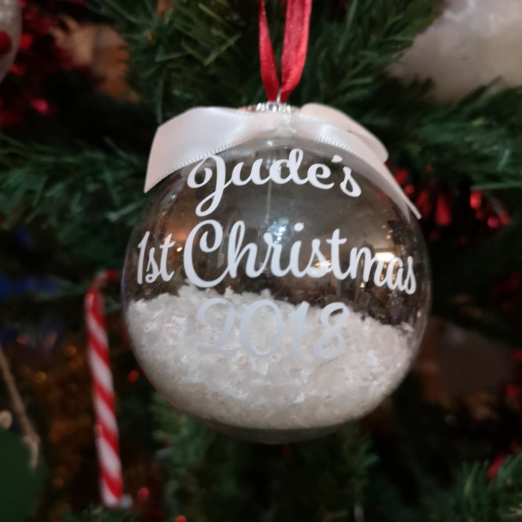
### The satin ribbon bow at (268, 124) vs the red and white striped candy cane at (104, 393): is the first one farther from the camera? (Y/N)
N

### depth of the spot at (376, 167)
16.0 cm

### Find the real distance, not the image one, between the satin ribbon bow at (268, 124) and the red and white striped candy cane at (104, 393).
12.0 cm

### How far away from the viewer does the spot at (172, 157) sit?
16.3 cm

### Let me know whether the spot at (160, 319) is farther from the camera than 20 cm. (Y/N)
N

